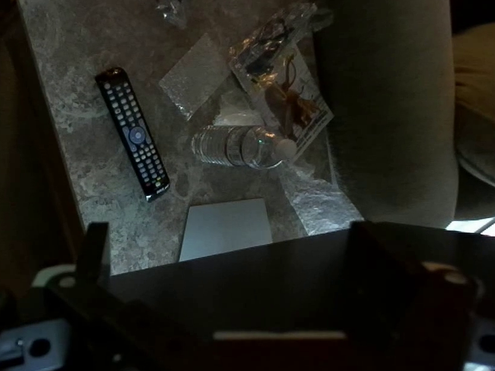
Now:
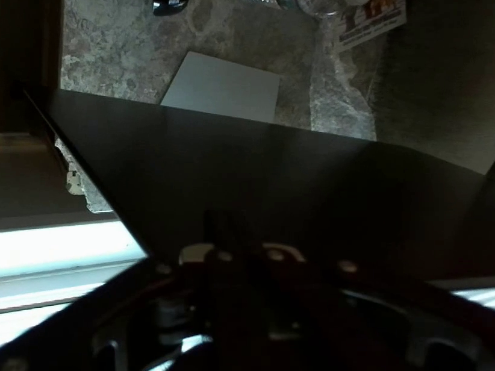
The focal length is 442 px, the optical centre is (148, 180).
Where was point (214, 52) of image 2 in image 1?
[202, 205]
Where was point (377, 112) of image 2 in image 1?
[346, 185]
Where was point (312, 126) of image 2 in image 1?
[300, 218]
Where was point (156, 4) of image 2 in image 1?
[148, 196]
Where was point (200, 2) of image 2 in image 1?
[178, 178]
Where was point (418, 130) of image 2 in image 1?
[384, 191]
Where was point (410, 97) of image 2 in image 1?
[365, 168]
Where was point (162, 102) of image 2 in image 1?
[180, 257]
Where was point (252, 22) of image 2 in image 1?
[220, 171]
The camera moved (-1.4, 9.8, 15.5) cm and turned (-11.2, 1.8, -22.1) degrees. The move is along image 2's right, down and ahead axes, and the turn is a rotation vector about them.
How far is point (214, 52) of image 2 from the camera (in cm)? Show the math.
Same point in image 1: (202, 205)
Lens distortion: small
Without the rotation = (202, 205) rotated by (11.2, -1.8, 22.1) degrees = (192, 136)
Disparity in y = 136 - 52 = 84 px
Pixels from centre = 136 - 180 = -44 px
Depth = (focal length * move down - pixels from centre * move ahead) / disparity = (442 * 9.8 - (-44) * 15.5) / 84 = (4331.6 - (-682)) / 84 = 5013.6 / 84 = 59.7 cm
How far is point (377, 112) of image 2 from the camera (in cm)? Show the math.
Same point in image 1: (346, 185)
Lens distortion: small
Without the rotation = (346, 185) rotated by (11.2, -1.8, 22.1) degrees = (330, 172)
Disparity in y = 172 - 112 = 60 px
Pixels from centre = 172 - 180 = -8 px
Depth = (focal length * move down - pixels from centre * move ahead) / disparity = (442 * 9.8 - (-8) * 15.5) / 60 = (4331.6 - (-124)) / 60 = 4455.6 / 60 = 74.3 cm
